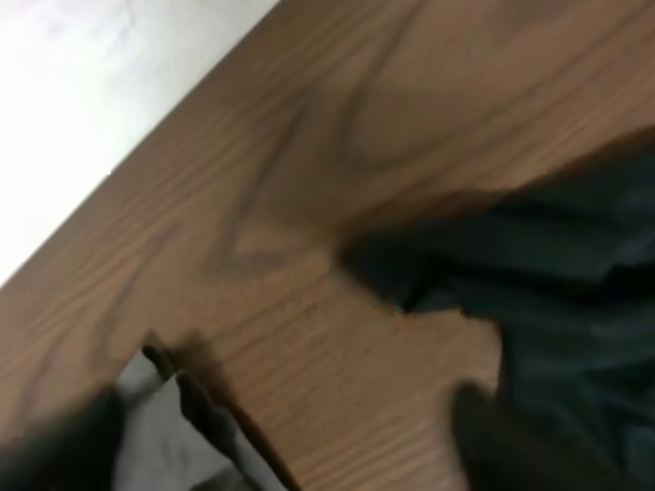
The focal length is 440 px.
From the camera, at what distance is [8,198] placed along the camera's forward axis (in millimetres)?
240

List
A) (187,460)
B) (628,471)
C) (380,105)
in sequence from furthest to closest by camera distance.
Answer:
(380,105) > (187,460) > (628,471)

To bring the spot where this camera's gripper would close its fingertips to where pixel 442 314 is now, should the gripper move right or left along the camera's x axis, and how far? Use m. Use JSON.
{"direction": "right", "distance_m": 0.063}

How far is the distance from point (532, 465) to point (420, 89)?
7.72 inches

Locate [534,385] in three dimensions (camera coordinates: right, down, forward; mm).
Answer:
(89, 61, 199)

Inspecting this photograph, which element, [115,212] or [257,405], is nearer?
[257,405]

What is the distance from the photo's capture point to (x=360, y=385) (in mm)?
223

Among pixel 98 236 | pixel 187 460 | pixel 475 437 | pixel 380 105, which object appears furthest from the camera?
pixel 98 236

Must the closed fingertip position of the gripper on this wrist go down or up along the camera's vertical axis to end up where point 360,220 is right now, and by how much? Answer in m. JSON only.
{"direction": "up", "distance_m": 0.047}

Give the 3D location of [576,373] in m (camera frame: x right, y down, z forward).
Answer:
(0.105, 0.054, 0.195)

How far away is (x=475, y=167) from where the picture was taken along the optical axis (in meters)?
0.217

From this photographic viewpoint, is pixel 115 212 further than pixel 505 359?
Yes

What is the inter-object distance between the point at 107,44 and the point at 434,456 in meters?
0.249

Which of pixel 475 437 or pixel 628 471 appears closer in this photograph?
pixel 475 437

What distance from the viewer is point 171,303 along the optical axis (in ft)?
0.866

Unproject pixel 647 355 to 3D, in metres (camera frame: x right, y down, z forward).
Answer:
(0.128, 0.044, 0.188)

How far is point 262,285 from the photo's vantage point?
246 mm

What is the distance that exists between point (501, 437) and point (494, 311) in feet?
0.450

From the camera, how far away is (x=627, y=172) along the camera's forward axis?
0.647ft

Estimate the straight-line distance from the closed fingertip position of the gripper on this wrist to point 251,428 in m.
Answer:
0.162

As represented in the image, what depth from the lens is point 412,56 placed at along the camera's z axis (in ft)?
0.761

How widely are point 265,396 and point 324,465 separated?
4.6cm

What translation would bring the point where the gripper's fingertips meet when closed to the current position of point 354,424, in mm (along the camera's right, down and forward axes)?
(22, 56, 127)

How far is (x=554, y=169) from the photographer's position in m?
0.206

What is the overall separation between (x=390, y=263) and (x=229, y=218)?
0.097 m

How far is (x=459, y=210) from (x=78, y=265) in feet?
0.809

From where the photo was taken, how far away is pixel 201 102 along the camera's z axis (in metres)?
0.270
